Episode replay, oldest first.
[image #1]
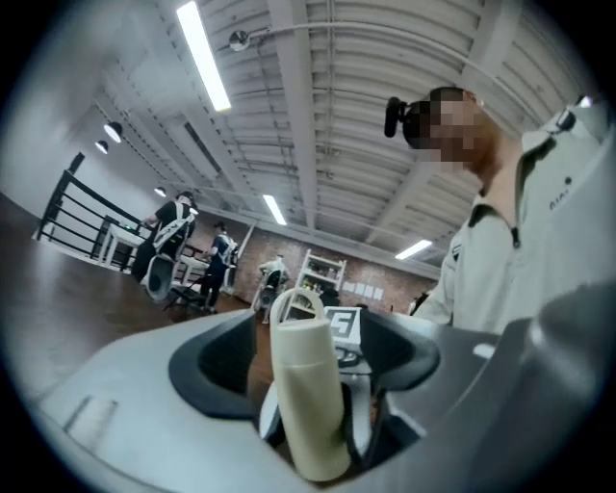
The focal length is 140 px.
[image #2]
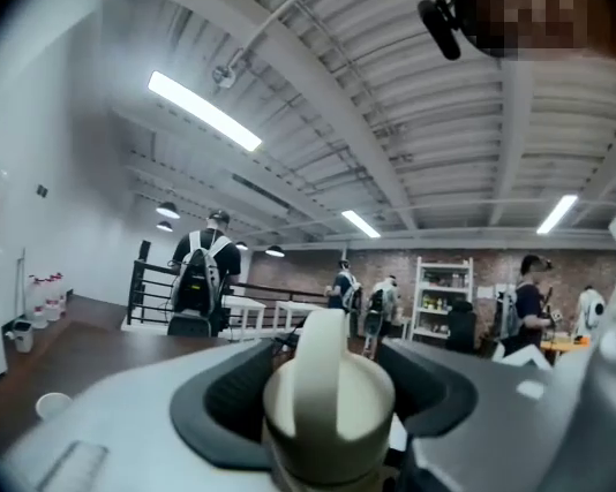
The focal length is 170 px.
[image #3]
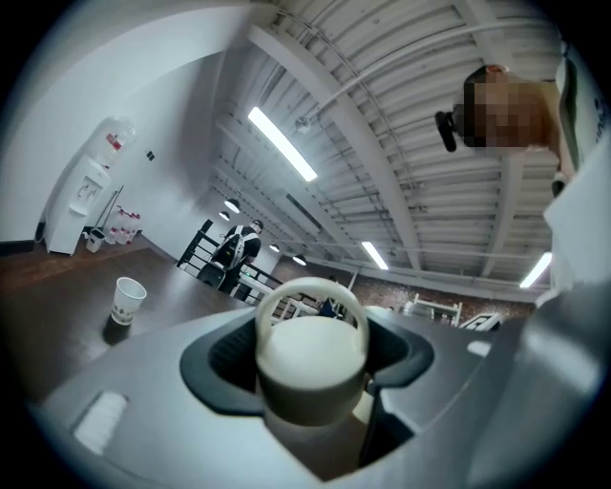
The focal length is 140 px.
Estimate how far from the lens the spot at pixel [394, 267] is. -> approximately 362 cm
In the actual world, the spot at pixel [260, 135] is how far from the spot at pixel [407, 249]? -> approximately 368 cm
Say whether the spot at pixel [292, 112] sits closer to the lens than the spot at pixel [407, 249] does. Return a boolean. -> true
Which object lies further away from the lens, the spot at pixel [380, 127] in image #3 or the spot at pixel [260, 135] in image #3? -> the spot at pixel [260, 135] in image #3
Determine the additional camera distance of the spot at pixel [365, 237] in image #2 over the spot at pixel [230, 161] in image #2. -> approximately 190 cm
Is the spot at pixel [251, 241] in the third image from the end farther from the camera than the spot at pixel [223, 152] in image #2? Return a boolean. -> true
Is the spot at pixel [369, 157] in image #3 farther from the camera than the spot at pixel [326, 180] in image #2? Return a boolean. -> false
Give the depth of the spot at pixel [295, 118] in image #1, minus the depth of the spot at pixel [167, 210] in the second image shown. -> -186 cm
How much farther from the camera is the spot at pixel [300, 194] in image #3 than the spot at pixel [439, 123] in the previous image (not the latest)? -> 176 cm
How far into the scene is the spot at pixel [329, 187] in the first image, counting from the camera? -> approximately 277 cm
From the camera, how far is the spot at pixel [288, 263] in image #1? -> approximately 431 cm
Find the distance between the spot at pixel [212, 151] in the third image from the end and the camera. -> approximately 220 cm
